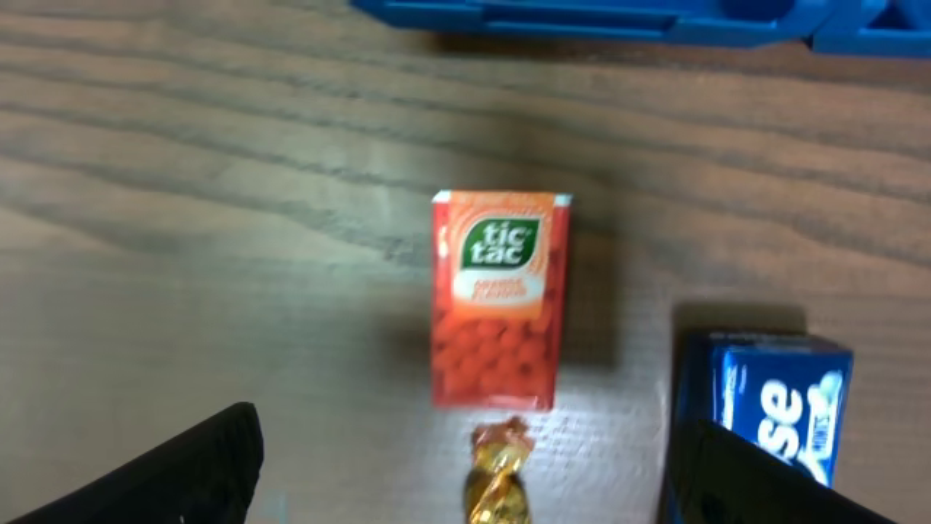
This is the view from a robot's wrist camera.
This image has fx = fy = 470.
* **left-right and up-down from the tool axis to the orange box seen at [499, 297]:** right by 0.4 in and up by 0.3 in
* **Euclidean distance to the wrapped candy seen at [496, 473] from fingertips:** 2.6 in
* **remaining fingertip advance to the orange box seen at [499, 297]:** 1.8 in
